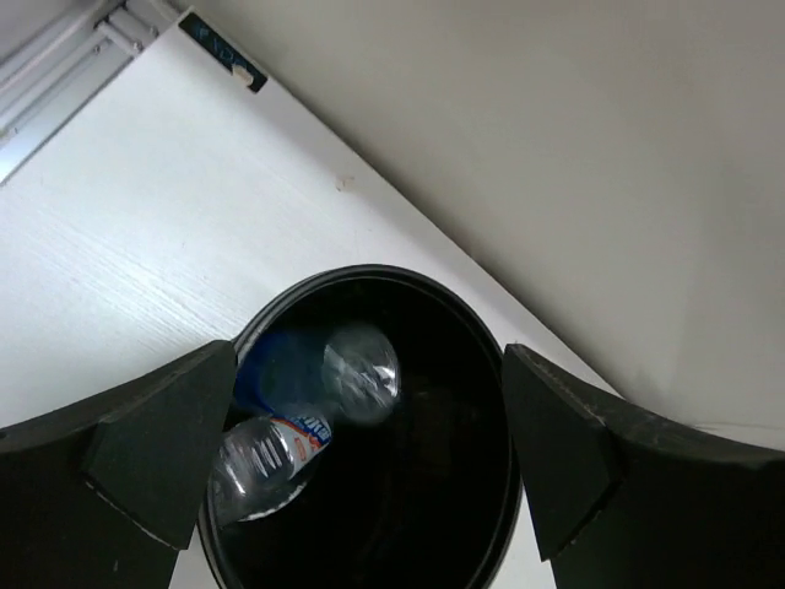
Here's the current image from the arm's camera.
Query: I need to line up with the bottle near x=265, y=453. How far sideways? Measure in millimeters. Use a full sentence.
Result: The lateral move that lines the hand up with the bottle near x=265, y=453 is 95 mm to the left.
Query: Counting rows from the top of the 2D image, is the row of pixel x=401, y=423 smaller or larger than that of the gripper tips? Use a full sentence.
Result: The row number is larger for pixel x=401, y=423.
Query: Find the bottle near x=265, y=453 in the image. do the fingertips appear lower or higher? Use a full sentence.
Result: The fingertips are higher in the image.
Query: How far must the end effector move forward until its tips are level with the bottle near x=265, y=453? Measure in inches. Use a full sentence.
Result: Looking down the gripper's axis, the fingertips are behind the bottle near x=265, y=453 by 2.9 in.
